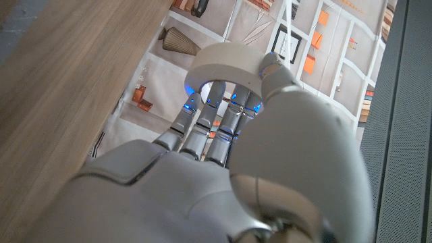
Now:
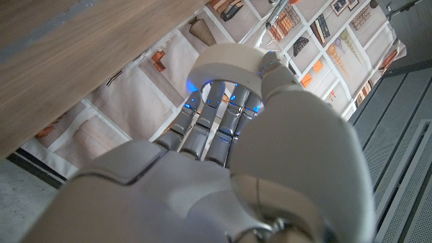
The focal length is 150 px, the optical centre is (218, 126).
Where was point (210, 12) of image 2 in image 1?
[179, 15]
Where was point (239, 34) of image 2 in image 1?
[221, 23]
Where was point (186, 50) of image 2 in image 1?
[168, 71]
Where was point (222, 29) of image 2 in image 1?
[199, 28]
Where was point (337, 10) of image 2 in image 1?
out of view
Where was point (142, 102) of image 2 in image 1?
hidden
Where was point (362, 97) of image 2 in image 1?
[387, 28]
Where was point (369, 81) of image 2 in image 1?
[388, 6]
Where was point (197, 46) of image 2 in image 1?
[179, 61]
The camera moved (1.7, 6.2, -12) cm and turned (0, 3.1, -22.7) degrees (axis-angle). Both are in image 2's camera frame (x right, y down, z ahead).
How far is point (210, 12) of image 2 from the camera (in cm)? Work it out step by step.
Match in image 1: (179, 15)
Lens distortion: small, but non-square pixels can throw off triangulation
Depth ≈ 58.9 cm
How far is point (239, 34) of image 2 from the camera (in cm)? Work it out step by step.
Match in image 1: (221, 23)
Lens distortion: small, but non-square pixels can throw off triangulation
Depth ≈ 62.4 cm
